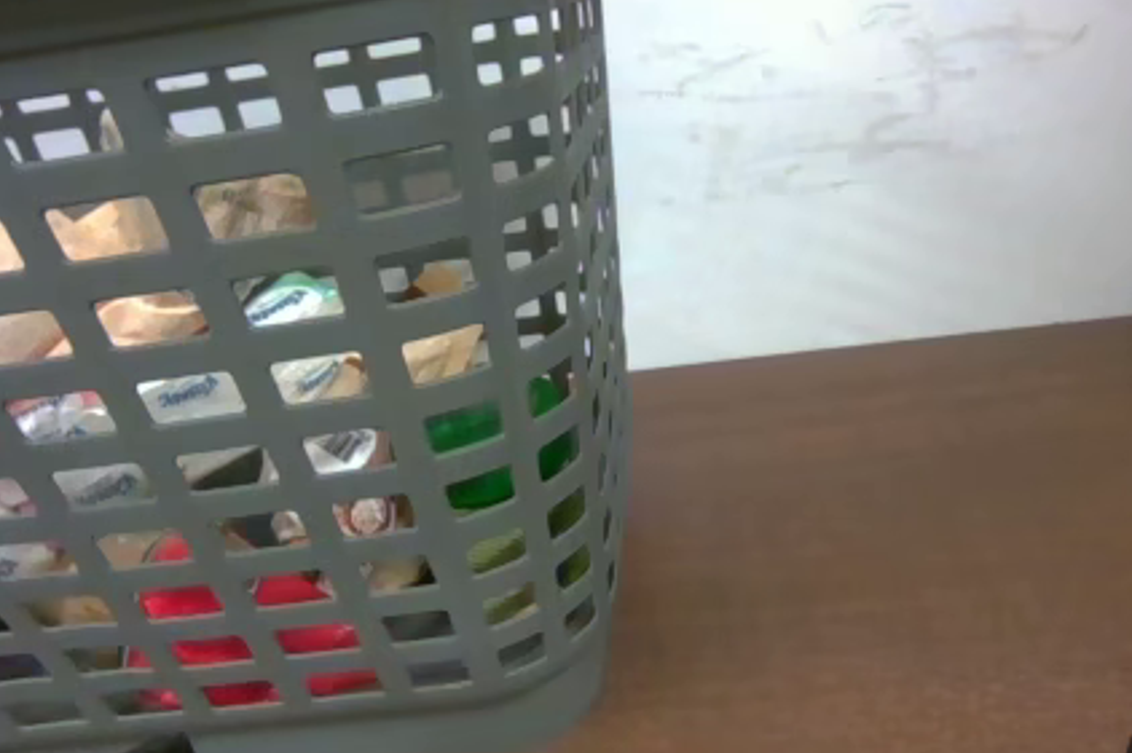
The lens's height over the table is 9.7 inches.
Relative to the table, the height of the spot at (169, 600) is 3.7 inches.
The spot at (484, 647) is 2.1 inches above the table.
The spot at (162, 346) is 7.2 inches above the table.
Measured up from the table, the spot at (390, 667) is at 2.3 inches.
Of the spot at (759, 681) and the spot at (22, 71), the spot at (759, 681) is lower.
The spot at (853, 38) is 7.8 inches above the table.
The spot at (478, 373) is 6.2 inches above the table.
